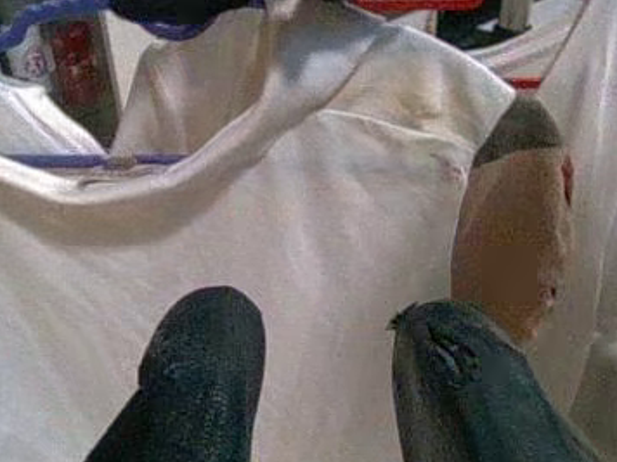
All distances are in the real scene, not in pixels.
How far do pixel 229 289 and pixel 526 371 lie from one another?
0.145 ft

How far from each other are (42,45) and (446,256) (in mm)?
594

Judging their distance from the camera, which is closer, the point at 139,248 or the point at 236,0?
the point at 236,0

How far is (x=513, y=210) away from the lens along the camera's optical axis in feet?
1.125

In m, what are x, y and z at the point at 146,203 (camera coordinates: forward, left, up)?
(0.350, 0.082, 0.013)

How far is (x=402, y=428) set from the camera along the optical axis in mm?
93

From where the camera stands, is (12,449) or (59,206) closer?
(59,206)

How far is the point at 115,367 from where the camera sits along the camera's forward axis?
43.1 cm

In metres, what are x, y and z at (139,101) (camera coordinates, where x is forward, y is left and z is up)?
(0.457, 0.111, 0.083)

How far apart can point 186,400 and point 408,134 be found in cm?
26.9

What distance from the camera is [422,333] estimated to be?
0.087 m

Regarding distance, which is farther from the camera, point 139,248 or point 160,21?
point 139,248

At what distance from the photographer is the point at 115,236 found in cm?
37.3

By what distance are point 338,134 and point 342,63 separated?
0.133 ft

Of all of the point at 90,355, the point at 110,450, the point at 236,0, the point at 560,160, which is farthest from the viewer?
the point at 90,355

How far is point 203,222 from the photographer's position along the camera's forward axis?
14.46 inches

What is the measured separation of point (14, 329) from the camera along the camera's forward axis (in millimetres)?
426

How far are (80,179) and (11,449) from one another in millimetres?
229

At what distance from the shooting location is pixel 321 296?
37.0 cm

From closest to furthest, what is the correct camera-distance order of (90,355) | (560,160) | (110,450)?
1. (110,450)
2. (560,160)
3. (90,355)

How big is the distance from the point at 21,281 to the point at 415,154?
0.780ft

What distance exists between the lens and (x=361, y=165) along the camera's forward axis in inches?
13.34

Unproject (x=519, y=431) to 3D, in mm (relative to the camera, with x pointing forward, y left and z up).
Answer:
(67, -20, -19)
